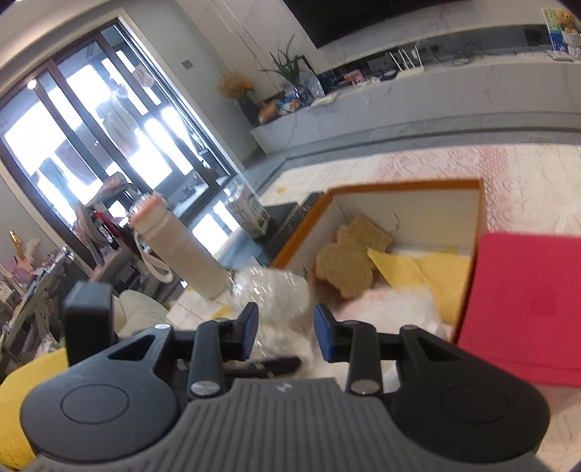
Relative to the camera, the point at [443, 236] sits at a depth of 12.0 inches.
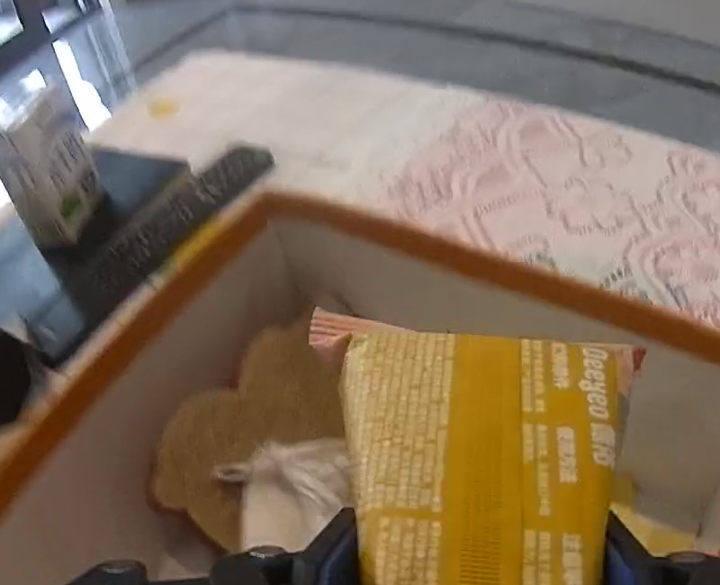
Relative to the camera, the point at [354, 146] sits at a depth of 19.5 inches.
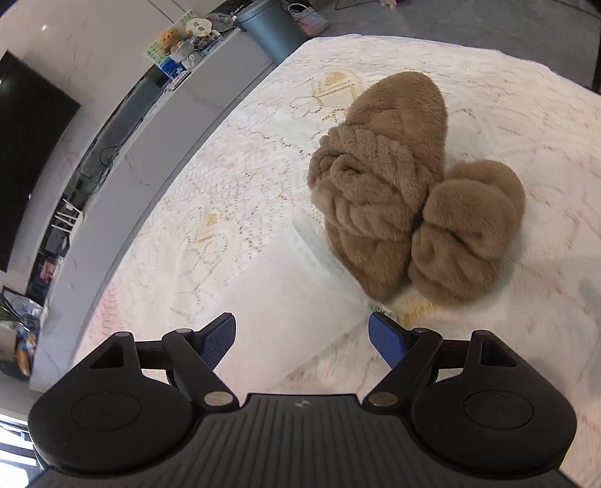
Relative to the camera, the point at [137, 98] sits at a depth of 50.0 inches.
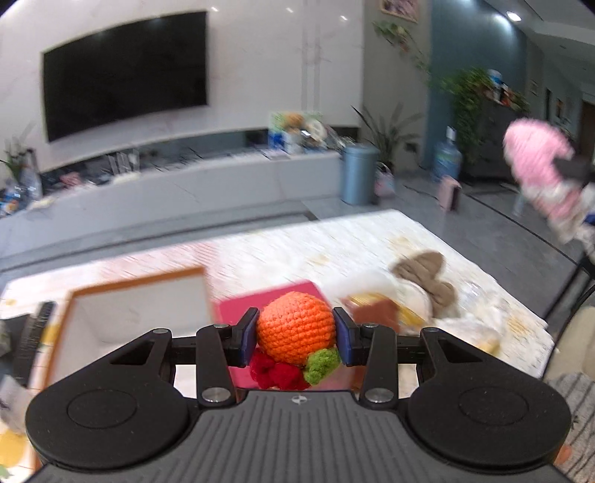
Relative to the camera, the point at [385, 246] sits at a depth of 24.1 inches.
